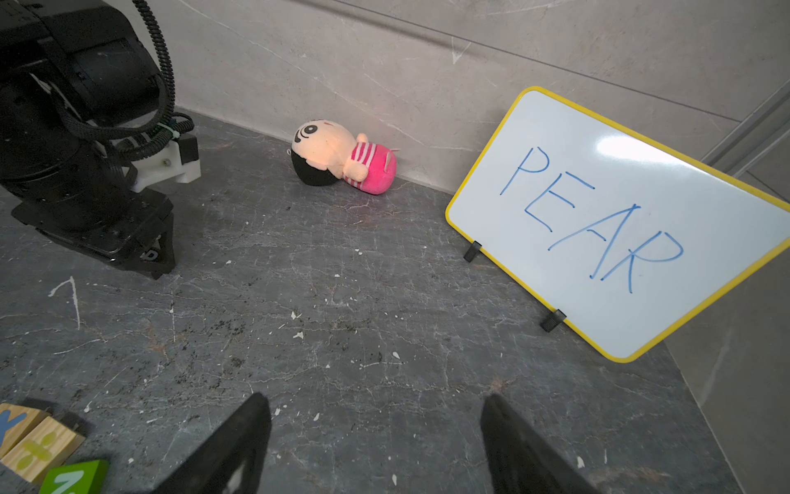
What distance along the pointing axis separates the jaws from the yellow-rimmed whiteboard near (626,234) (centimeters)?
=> 23.7
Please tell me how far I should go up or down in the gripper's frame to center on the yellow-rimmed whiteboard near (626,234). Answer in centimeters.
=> 4.4 down
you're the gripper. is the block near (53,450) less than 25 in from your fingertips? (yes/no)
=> yes
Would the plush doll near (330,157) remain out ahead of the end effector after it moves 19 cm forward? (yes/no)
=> yes
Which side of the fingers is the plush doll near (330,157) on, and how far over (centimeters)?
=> 8.2 to the left
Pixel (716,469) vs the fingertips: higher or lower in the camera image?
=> lower
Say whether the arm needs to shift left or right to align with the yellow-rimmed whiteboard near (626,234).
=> right
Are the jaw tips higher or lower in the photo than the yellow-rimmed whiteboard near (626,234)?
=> lower
